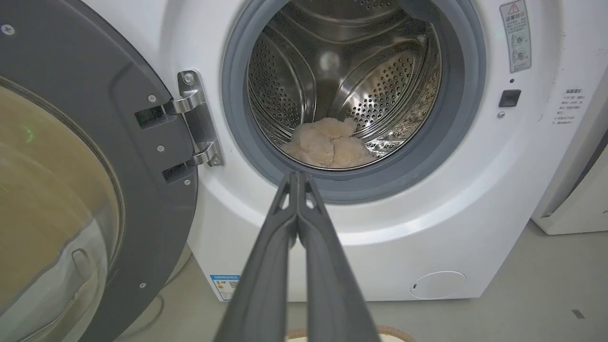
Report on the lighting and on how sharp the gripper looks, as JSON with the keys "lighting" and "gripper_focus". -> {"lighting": "fairly even indoor light", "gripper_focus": "somewhat blurry"}
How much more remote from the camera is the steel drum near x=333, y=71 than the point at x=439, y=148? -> 8.5 inches
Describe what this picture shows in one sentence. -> A gripper points toward an open white front-loading washing machine with a fluffy, pale beige item lying inside its metal drum.
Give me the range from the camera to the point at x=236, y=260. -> 18.3 inches
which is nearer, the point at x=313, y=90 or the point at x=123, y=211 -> the point at x=123, y=211
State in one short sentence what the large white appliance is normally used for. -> It is normally used for washing clothes and other laundry.
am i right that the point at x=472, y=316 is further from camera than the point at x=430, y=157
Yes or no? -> yes
